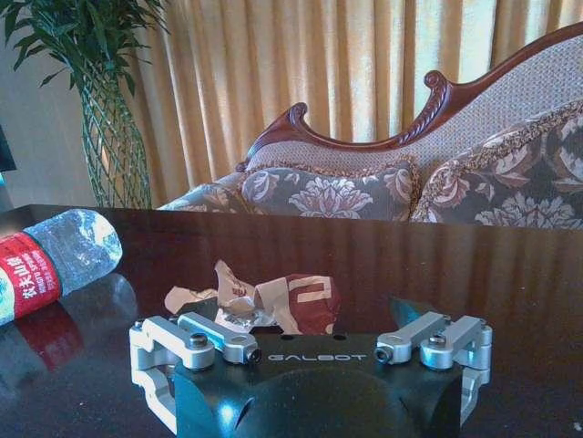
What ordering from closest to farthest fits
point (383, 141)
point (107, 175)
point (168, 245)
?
point (168, 245) < point (383, 141) < point (107, 175)

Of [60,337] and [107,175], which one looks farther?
[107,175]

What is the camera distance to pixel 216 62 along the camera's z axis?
2217mm

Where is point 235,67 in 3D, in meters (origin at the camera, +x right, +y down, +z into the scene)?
(-0.321, -0.943, 2.182)

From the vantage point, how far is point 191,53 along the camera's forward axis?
2.250 m

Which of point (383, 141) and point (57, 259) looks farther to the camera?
point (383, 141)

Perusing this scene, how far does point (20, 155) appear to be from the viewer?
2.193 meters

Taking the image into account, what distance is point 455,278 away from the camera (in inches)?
10.81

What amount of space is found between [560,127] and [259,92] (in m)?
1.591

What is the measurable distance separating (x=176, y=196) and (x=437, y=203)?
196.8 cm

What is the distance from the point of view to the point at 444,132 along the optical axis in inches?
54.44

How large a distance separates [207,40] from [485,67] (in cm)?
156.7

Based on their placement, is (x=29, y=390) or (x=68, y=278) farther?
(x=68, y=278)

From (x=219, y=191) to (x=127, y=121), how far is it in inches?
30.67

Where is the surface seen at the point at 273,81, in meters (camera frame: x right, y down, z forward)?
(-0.084, -0.832, 2.130)

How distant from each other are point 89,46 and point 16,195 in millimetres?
1140

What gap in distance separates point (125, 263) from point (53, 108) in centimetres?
260.3

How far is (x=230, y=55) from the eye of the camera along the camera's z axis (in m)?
2.166

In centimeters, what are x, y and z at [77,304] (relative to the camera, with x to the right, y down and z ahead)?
(-17.1, 6.8, 28.8)

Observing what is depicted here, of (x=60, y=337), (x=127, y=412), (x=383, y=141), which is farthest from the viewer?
(x=383, y=141)

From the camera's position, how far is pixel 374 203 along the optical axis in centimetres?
131.7

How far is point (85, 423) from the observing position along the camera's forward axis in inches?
7.04

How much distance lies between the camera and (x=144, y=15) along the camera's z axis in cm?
185.8
